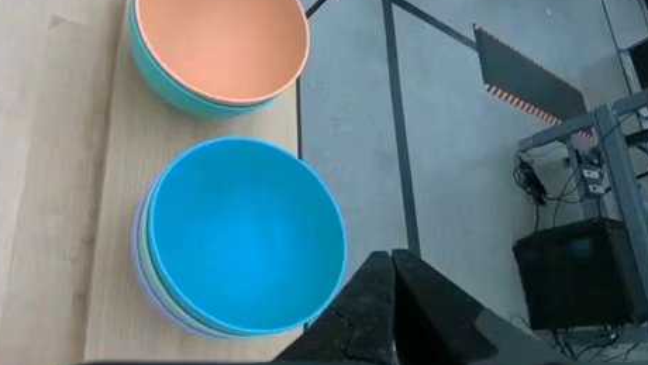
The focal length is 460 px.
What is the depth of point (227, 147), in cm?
34.7
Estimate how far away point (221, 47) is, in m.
0.438
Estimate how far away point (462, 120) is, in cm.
238.5
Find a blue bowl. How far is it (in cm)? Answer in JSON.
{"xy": [248, 241], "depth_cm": 39.1}
